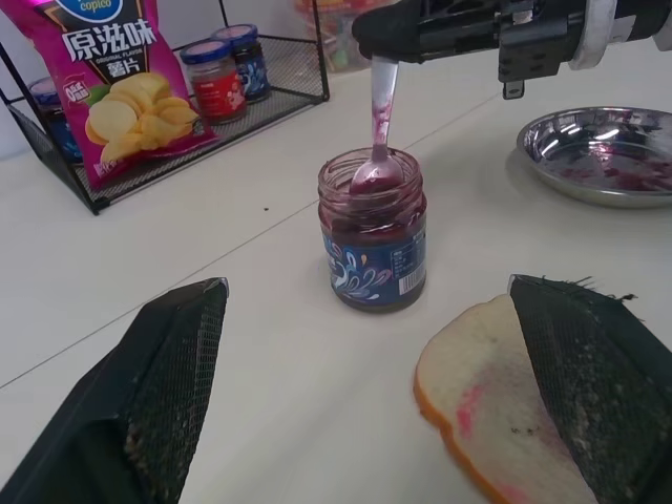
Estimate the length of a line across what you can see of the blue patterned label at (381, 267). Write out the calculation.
Real size: about 5.3 cm
Opposite edges: (331, 272), (424, 263)
Apparent size = sqrt((424 - 331)^2 + (272 - 263)^2) = 93 px
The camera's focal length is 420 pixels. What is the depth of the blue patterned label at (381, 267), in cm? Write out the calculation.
Depth = focal length * real size / apparent size = 420 * 5.3 / 93 = 23.9 cm
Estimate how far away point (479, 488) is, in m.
0.168
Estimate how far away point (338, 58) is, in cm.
60.0
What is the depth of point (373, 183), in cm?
21.2
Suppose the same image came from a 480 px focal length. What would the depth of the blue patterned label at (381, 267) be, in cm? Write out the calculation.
Depth = focal length * real size / apparent size = 480 * 5.3 / 93 = 27.4 cm
